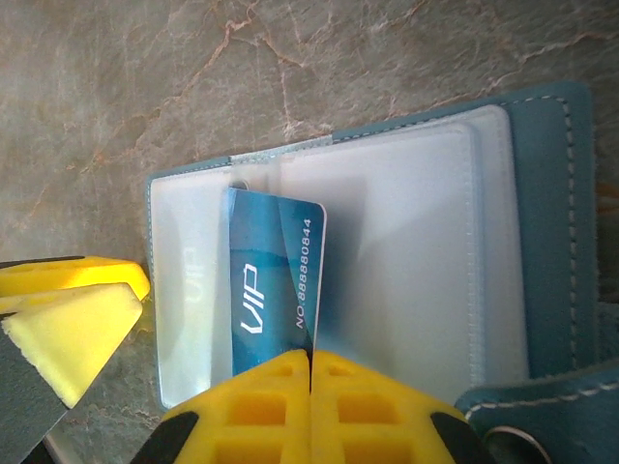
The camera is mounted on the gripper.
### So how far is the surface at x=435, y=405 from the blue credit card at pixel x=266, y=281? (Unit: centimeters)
approx. 5.4 centimetres

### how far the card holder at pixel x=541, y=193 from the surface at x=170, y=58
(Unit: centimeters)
approx. 15.9 centimetres

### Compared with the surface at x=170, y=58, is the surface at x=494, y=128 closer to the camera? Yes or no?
yes

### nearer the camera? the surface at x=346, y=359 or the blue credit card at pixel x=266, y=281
the surface at x=346, y=359

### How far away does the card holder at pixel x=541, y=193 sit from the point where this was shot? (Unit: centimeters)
approx. 7.3 centimetres

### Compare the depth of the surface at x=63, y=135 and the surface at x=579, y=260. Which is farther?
the surface at x=63, y=135

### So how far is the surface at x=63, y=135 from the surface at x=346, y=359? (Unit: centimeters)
approx. 26.0 centimetres

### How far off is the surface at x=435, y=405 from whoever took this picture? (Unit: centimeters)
approx. 6.6 centimetres

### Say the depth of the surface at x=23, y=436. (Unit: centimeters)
approx. 11.7 centimetres

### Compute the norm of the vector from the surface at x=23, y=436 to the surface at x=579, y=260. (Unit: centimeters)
approx. 15.9 centimetres

